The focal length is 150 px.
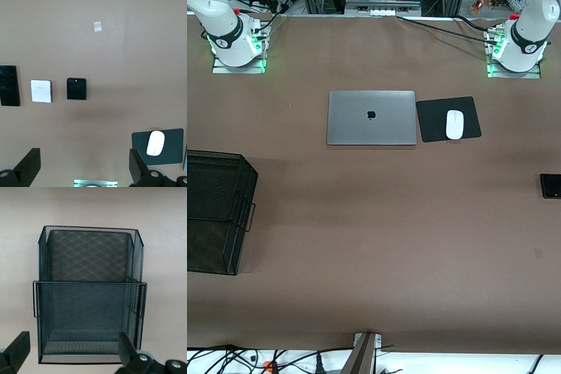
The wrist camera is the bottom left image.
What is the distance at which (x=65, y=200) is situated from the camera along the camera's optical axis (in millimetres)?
440

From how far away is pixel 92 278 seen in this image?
48.2cm

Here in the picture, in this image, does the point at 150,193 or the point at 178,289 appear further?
the point at 178,289

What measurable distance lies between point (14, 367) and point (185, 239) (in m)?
0.552

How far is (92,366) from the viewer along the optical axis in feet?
1.731

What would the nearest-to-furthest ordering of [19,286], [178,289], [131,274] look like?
[131,274]
[19,286]
[178,289]

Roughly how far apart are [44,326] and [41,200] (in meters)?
0.362

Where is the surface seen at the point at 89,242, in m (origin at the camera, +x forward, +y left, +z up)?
(0.464, 0.012, 0.117)

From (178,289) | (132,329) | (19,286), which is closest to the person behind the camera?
(132,329)

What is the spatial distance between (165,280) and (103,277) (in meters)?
0.206

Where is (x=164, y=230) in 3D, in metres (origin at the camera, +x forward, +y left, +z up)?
(0.479, -0.221, 0.157)

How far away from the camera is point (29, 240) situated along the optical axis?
0.448 m

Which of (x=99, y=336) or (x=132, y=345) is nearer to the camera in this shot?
(x=132, y=345)

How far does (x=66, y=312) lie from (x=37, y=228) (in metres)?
0.274

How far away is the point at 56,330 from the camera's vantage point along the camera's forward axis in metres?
0.484

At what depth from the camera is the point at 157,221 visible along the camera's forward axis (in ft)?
1.552

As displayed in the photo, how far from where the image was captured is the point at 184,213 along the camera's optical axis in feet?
1.565

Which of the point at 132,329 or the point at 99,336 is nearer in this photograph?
the point at 132,329

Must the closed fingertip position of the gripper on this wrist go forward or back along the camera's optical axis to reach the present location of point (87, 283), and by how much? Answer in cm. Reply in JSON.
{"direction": "forward", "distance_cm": 18.1}

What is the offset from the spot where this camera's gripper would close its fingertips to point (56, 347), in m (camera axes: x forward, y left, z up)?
(0.234, 0.079, -0.119)

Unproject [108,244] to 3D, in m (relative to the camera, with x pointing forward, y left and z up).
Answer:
(0.470, -0.045, 0.110)

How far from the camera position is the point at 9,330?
48.4cm

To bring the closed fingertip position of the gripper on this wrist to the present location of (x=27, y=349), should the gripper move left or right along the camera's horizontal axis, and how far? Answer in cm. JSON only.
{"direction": "left", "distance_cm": 4.4}

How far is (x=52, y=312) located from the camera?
0.464m

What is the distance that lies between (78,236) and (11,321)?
353mm

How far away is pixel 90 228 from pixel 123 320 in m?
0.306

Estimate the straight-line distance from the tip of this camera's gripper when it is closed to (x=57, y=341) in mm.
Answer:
319
